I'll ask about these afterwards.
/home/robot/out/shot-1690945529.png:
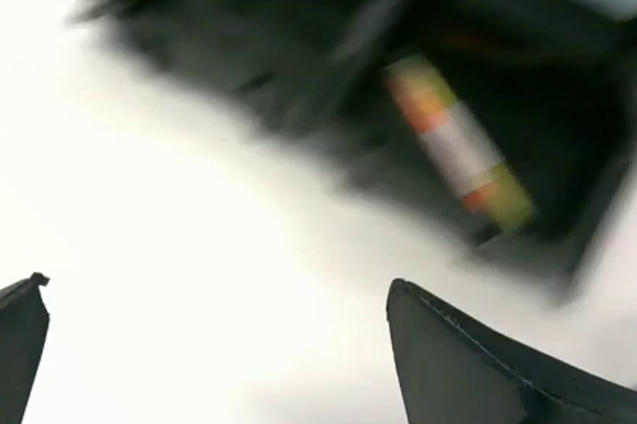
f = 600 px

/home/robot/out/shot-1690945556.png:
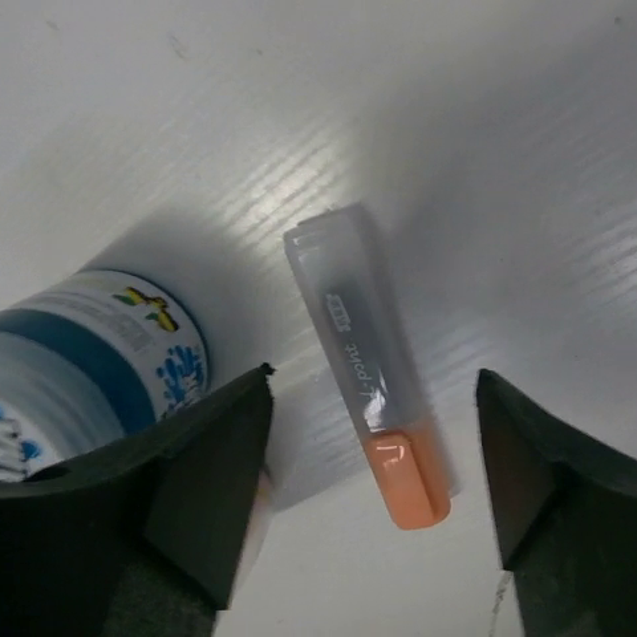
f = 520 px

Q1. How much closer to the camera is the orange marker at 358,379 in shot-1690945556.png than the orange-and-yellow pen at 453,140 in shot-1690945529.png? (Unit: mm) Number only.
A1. 215

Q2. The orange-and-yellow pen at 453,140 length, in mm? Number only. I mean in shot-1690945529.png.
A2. 134

